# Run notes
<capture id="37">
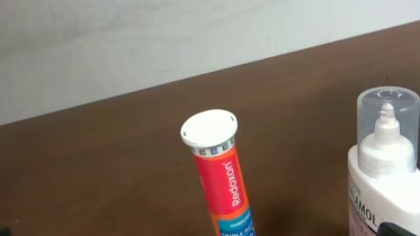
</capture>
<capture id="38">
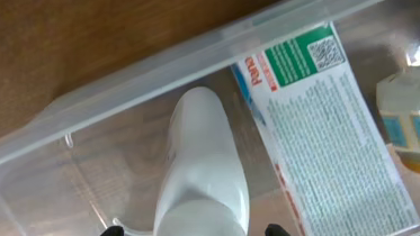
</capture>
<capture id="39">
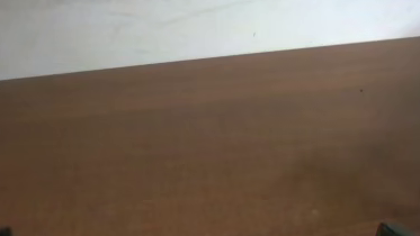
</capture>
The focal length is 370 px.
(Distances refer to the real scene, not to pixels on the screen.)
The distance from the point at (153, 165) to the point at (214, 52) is 300mm.
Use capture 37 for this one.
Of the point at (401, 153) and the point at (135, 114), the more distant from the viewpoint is the point at (135, 114).
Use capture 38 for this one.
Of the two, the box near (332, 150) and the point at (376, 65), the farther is the point at (376, 65).
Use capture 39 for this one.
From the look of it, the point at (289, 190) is 346mm from the camera.
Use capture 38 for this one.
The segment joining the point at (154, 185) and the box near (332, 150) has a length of 112mm.
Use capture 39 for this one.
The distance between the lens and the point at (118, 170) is 390mm.
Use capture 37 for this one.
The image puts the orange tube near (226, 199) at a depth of 233mm.
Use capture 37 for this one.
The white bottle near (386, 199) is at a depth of 202mm.
